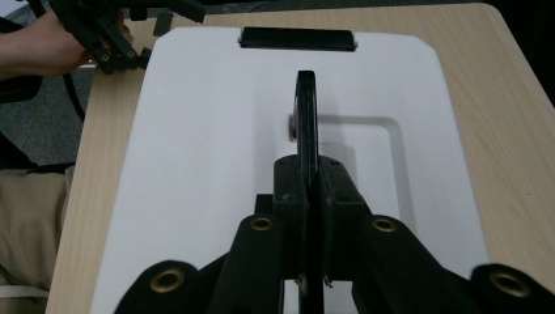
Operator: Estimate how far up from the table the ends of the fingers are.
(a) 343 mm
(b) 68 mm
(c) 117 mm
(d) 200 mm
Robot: d
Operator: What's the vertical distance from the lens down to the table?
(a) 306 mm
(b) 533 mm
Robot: a
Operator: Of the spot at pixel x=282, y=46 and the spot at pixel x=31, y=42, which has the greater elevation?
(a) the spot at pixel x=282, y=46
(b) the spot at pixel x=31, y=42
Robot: a
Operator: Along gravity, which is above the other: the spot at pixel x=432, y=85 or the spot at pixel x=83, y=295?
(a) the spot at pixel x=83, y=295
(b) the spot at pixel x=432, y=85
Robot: b
